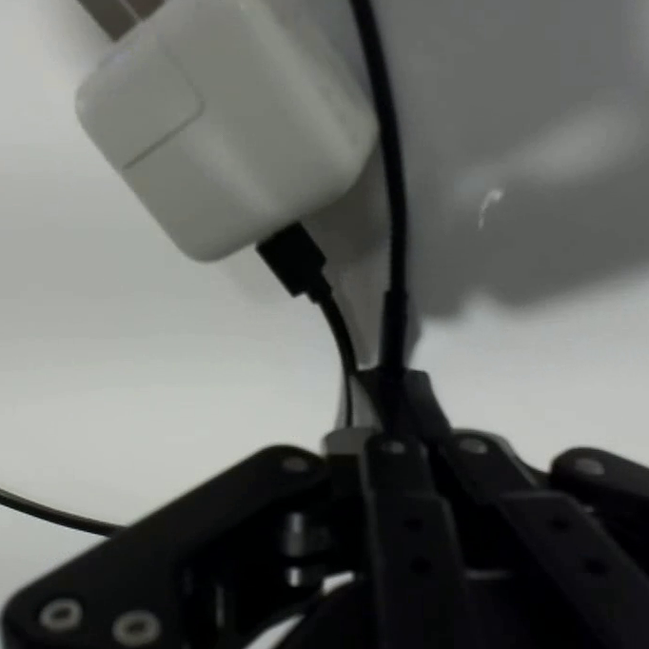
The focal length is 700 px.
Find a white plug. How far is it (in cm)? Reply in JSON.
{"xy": [226, 114], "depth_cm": 12.6}
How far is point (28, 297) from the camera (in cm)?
21.6
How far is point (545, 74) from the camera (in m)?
0.134
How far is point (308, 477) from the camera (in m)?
0.117
